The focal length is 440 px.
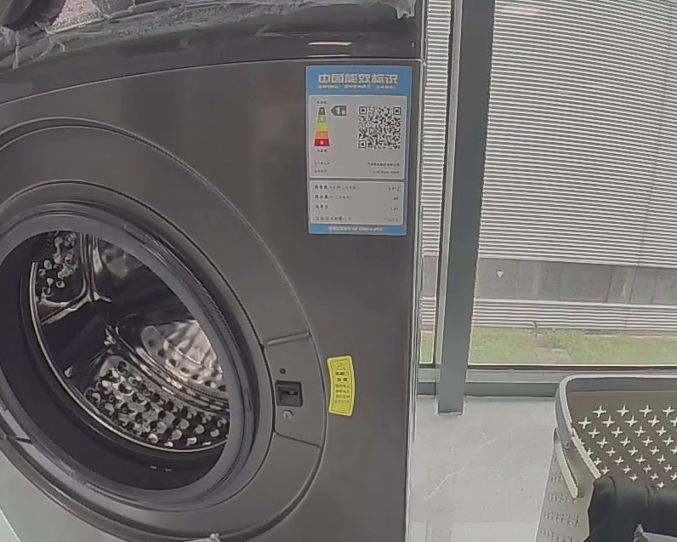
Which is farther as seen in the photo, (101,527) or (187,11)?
(101,527)

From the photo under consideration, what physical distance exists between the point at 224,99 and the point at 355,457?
0.295m

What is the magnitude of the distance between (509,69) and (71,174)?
0.909 metres

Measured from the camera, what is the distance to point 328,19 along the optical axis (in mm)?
257

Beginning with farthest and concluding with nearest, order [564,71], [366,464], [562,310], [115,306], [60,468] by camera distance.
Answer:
1. [562,310]
2. [564,71]
3. [115,306]
4. [60,468]
5. [366,464]

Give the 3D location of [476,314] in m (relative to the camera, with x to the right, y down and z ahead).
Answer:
(0.362, 0.112, 1.120)

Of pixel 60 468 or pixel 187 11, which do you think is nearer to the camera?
pixel 187 11

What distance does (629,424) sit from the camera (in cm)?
55.4

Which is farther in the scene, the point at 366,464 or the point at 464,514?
the point at 464,514

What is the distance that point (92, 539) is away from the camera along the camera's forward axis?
1.591 ft

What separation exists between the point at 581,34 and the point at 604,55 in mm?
74

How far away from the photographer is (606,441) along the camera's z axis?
567 millimetres

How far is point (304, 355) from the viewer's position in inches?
13.45

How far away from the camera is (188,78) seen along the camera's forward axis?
0.940ft

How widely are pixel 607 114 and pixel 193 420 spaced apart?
1066 mm

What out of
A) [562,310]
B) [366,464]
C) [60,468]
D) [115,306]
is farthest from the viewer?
[562,310]

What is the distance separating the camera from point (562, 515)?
47.5 centimetres

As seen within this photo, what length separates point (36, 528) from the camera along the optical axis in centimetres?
51.2

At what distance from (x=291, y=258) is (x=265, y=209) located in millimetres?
38

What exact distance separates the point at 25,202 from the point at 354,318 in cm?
30.5

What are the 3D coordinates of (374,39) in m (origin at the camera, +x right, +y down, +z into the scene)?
(0.018, -0.143, 0.259)

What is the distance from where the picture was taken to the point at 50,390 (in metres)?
0.486

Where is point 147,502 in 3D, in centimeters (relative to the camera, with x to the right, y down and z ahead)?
(-21.8, 24.5, 43.3)
